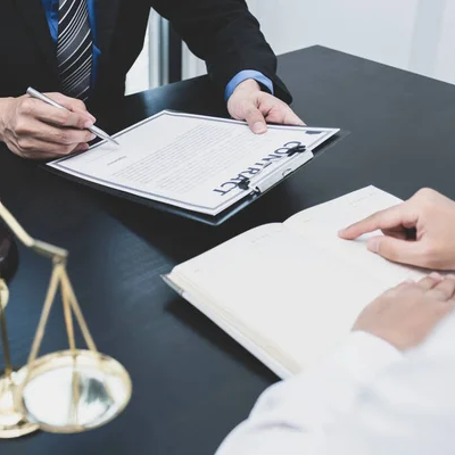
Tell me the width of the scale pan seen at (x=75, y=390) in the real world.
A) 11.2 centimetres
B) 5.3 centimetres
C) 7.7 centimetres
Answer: C
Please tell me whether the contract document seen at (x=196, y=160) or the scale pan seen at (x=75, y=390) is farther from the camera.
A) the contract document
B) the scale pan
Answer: A
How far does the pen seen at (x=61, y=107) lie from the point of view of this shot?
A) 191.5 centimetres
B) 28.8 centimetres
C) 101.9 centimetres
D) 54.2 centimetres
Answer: C
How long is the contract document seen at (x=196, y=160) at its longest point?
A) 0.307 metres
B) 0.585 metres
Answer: A
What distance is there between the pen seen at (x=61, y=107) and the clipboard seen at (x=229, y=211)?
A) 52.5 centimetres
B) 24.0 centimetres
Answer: B
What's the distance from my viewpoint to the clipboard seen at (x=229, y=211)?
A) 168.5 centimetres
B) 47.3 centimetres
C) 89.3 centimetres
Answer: C
